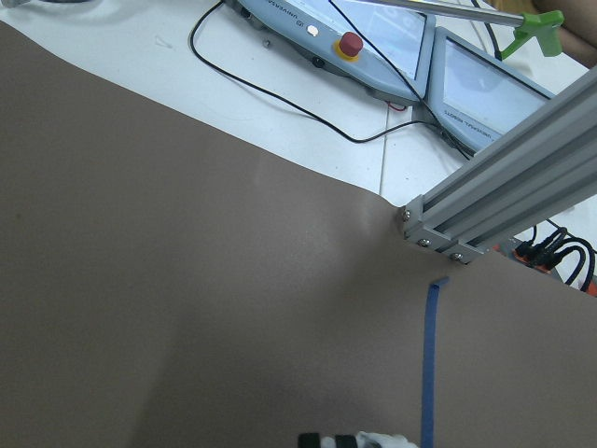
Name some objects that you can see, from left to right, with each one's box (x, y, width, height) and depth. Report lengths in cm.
metal rod: [404, 67, 193, 195]; 25.6 cm
blue tape strip: [421, 277, 28, 171]; 33.1 cm
green plastic clamp: [501, 10, 63, 49]; 68.4 cm

